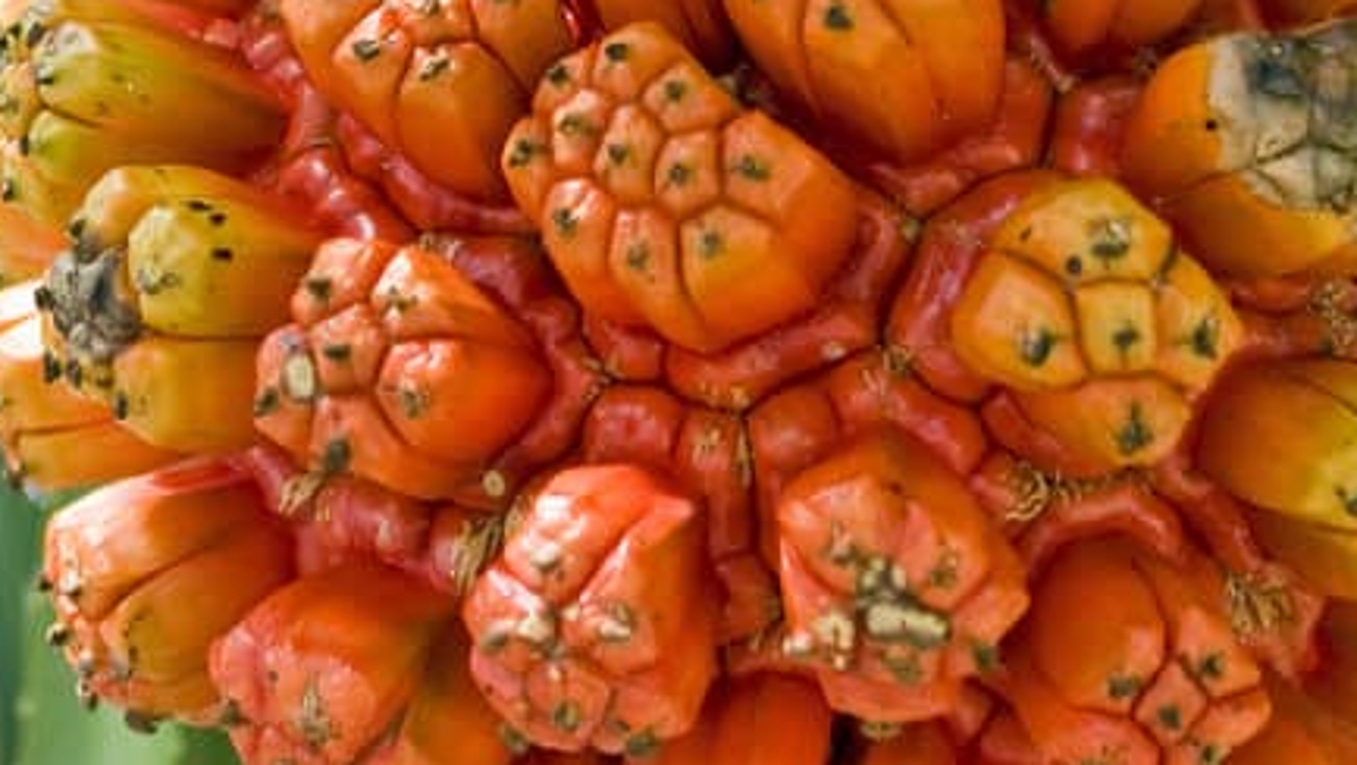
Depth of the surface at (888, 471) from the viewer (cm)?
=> about 73.0 centimetres
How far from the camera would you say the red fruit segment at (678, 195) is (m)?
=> about 0.729 metres
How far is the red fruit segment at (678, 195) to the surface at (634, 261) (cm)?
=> about 0.9 centimetres
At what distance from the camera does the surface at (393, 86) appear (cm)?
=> about 74.8 centimetres
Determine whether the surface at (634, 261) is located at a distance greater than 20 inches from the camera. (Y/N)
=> Y
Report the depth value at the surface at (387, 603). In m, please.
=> about 0.750 metres
